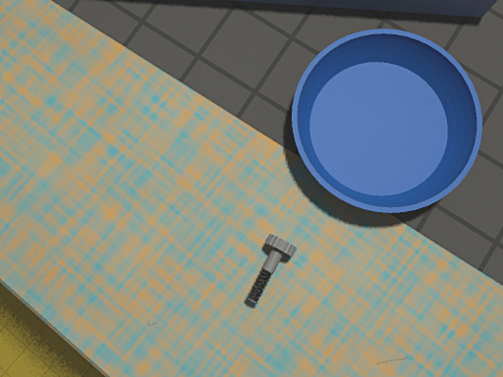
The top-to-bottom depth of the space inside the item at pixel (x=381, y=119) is 1.6 cm.
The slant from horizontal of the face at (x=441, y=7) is 90 deg.
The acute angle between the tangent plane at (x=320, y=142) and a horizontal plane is 0 deg.
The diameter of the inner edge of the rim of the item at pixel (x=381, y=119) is 8.3 cm.
